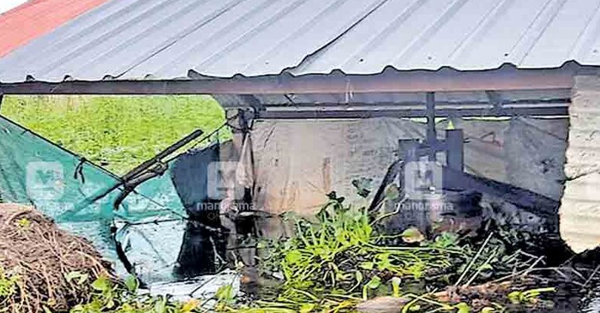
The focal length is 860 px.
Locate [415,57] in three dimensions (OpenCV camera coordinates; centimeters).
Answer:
(72, -61, 539)

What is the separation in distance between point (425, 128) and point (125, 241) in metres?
3.04

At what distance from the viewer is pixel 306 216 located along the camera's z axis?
8540 mm

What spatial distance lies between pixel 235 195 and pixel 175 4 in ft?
7.10

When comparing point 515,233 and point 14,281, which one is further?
point 515,233

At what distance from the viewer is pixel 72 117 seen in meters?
12.3

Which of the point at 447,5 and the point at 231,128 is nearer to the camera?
the point at 447,5

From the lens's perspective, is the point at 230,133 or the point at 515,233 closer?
the point at 515,233

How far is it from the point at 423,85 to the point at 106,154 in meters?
6.87

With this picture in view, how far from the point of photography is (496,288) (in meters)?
5.55

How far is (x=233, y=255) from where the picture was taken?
747cm

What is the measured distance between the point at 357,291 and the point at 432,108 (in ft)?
8.03

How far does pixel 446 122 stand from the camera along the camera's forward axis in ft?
27.5

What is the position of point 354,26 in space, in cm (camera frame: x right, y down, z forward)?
(40, -95, 635)

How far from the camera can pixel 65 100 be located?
1274cm

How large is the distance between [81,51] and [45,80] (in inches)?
24.7

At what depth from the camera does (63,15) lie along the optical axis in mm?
8404

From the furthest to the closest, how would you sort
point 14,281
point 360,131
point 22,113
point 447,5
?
point 22,113
point 360,131
point 447,5
point 14,281

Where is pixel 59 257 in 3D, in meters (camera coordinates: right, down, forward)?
(-1.54, 0.65, 5.55)

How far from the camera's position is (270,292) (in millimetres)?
5964

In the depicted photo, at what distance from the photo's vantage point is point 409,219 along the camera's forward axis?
7.35m

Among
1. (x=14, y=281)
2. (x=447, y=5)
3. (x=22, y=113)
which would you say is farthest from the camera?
(x=22, y=113)

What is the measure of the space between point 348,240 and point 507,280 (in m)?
1.22
